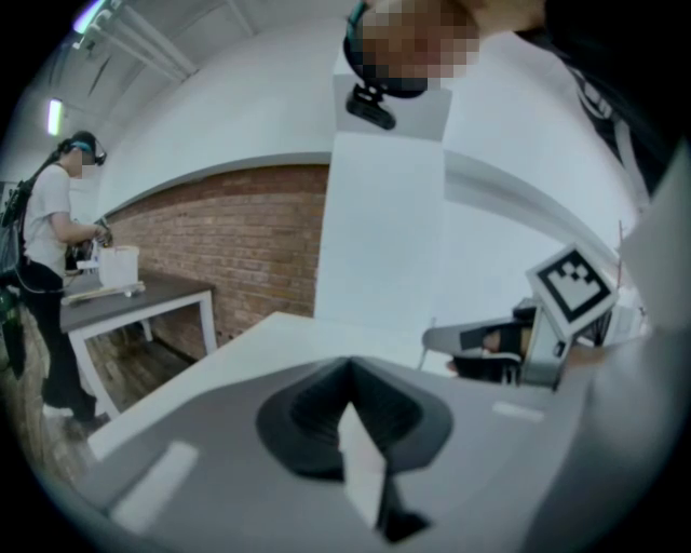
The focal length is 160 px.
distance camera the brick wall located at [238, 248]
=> Around 77.5 cm.
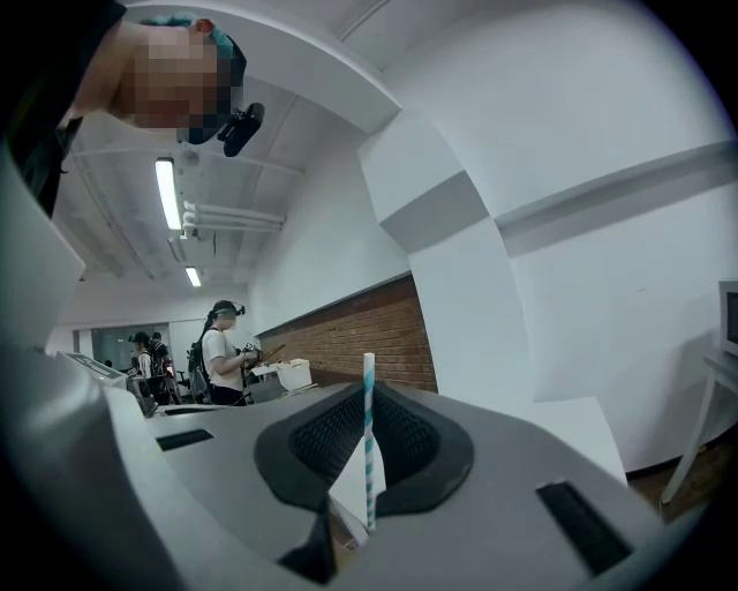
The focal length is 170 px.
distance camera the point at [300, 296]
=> Around 182.3 cm.
